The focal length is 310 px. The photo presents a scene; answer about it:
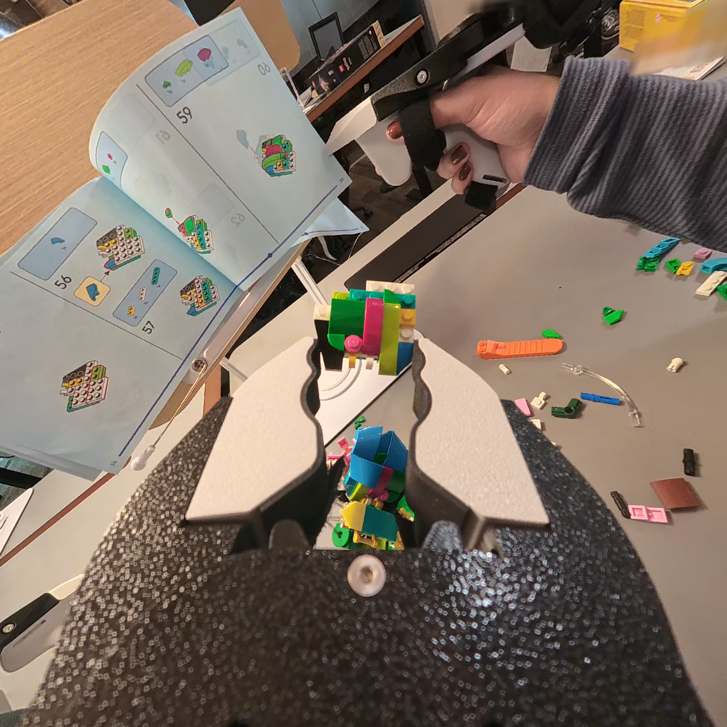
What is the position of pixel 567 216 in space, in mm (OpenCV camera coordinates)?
(246, -177, 368)

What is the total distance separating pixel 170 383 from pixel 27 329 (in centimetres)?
9.0

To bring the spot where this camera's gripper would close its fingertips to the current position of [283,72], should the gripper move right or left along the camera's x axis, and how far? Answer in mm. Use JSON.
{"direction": "left", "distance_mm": 323}

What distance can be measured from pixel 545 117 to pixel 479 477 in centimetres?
24.8

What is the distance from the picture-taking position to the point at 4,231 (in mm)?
212

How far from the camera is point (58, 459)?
210 millimetres

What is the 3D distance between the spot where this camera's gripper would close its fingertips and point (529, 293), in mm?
269

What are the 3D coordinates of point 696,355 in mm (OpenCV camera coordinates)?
(244, -6, 223)

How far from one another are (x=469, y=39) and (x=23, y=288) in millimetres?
324

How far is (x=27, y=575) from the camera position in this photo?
1.416 ft

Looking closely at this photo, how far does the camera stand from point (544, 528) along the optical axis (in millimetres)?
61

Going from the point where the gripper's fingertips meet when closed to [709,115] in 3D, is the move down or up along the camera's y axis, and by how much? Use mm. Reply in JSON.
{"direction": "up", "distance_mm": 130}

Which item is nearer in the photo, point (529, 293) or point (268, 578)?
point (268, 578)

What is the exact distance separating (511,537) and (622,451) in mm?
218

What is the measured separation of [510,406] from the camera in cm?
9.0

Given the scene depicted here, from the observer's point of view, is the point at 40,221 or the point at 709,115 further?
the point at 40,221

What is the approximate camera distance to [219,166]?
22.2 cm

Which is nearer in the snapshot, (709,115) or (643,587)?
(643,587)

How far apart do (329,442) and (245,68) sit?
0.329m

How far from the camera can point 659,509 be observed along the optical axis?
0.606ft

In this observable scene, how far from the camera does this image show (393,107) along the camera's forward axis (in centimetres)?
20.8

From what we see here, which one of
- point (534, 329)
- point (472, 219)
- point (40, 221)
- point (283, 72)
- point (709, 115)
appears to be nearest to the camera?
point (709, 115)

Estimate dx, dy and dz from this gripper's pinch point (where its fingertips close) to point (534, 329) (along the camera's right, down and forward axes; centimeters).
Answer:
(16.9, -2.4, 15.9)

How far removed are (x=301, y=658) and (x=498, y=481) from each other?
5.0 cm

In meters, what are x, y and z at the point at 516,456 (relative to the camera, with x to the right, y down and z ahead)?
(0.038, 0.023, 0.075)

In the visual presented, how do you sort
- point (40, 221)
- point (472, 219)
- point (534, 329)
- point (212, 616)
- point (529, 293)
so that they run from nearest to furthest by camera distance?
point (212, 616) < point (40, 221) < point (534, 329) < point (529, 293) < point (472, 219)

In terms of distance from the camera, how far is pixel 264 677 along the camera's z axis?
4.0 cm
